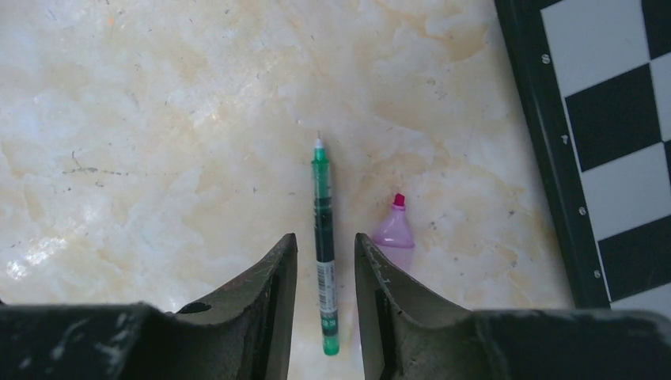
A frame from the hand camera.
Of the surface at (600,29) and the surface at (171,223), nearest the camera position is the surface at (600,29).
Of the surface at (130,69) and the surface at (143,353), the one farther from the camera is the surface at (130,69).
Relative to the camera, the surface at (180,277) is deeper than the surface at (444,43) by 3.2 cm.
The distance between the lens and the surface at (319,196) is 16.6 cm.
